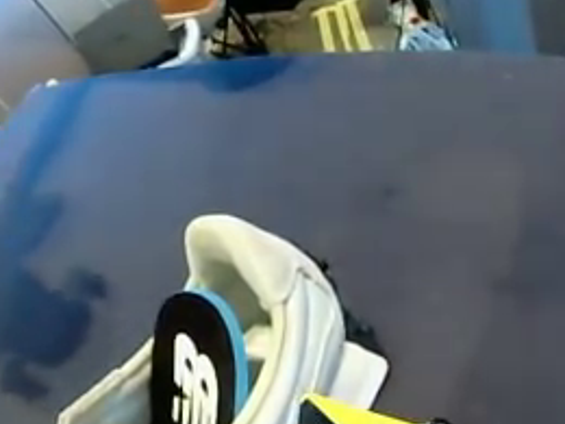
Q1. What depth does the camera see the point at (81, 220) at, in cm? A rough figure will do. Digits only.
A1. 45

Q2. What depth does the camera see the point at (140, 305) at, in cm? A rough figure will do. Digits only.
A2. 34

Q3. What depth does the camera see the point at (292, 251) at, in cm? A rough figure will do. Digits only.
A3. 19

